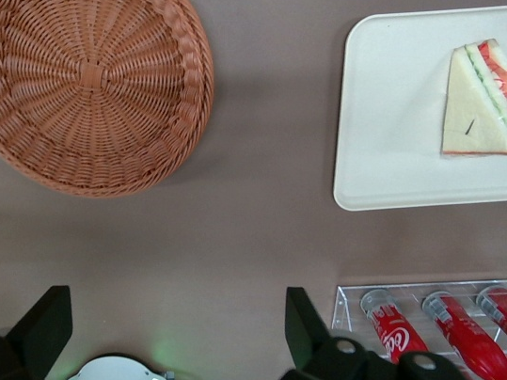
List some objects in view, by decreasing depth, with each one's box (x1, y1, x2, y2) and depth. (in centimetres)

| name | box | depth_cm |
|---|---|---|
| red soda bottle | [360, 289, 428, 363] | 53.1 |
| white rectangular tray | [334, 7, 507, 211] | 45.8 |
| sandwich | [442, 39, 507, 155] | 43.3 |

